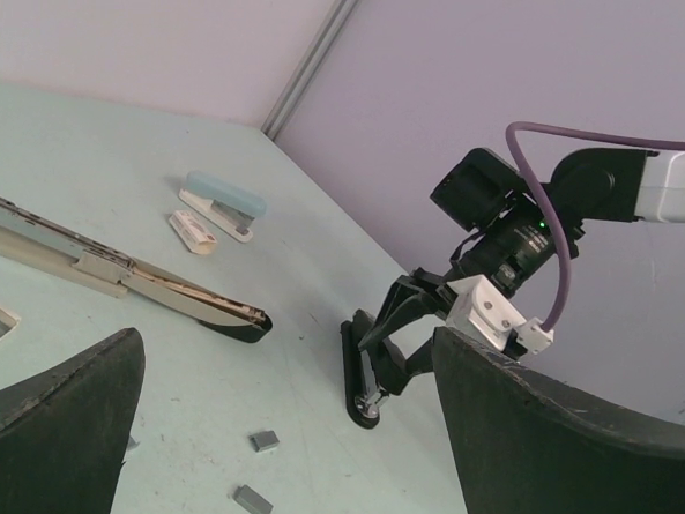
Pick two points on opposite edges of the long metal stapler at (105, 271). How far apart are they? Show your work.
True size ≈ 3.8 cm
Endpoints: (98, 290), (115, 249)
Size in the image = √((115 − 98)² + (290 − 249)²) = 44 px
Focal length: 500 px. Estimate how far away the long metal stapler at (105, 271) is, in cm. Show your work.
Distance from the camera = focal length × true size / size in the image = 500 × 3.8 / 44 = 43.2 cm
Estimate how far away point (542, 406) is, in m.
0.086
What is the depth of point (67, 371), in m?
0.106
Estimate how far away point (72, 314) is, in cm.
39.6
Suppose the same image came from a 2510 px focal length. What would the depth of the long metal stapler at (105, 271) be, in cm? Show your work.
Distance from the camera = focal length × true size / size in the image = 2510 × 3.8 / 44 = 216.8 cm
